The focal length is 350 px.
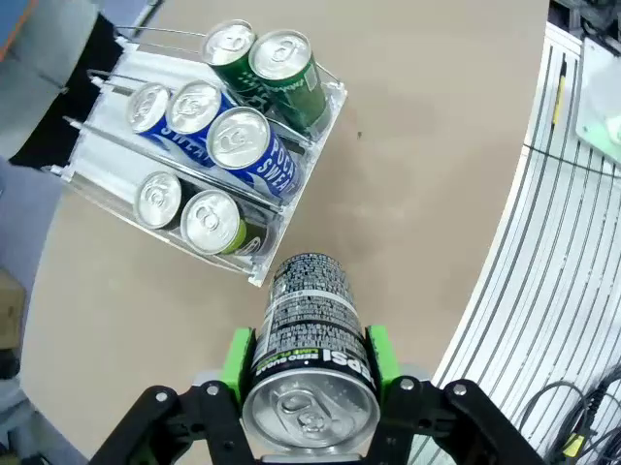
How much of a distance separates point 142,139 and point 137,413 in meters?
0.43

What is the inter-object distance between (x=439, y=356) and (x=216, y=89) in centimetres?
34.6

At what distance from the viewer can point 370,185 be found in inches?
15.00

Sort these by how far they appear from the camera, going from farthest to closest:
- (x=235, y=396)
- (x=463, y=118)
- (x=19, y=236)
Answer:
(x=19, y=236)
(x=463, y=118)
(x=235, y=396)

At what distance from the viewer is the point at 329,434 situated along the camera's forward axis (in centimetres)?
11.3

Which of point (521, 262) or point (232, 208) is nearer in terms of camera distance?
point (232, 208)

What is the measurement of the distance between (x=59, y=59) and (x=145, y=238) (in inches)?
14.10

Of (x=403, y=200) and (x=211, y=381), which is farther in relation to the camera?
(x=403, y=200)

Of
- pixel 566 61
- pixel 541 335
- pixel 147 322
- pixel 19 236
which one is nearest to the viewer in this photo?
pixel 147 322

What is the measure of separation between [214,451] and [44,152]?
0.67 metres

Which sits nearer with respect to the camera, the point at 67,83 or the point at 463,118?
the point at 463,118

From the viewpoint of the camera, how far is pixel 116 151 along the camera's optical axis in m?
0.44

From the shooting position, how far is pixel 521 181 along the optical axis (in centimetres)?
47.2

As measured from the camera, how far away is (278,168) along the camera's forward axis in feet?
0.98

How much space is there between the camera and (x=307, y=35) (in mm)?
412

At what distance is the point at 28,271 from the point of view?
59.68 inches

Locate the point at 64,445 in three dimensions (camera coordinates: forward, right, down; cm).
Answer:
(137.5, -142.5, 121.0)

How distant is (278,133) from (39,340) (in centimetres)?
52.3

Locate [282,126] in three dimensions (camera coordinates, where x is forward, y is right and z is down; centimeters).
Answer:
(36.8, -3.2, -11.9)

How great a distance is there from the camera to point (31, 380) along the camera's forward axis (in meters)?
0.45

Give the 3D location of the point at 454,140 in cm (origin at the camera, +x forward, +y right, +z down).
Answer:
(37.0, 16.5, -10.9)

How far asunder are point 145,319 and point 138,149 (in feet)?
0.76

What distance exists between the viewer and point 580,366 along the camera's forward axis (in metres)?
0.43
